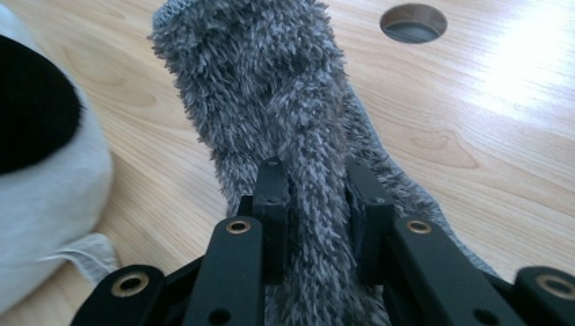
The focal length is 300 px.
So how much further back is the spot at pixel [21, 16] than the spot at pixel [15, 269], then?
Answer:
7 in.
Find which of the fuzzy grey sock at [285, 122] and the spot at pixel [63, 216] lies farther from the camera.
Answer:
The spot at pixel [63, 216].
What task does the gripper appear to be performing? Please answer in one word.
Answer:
Grasping
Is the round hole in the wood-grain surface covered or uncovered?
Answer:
It is uncovered.
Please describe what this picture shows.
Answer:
A black two-fingered gripper is positioned around a fuzzy grey fabric item on a light wood-grain surface, with a white and black object partly visible at the left edge.
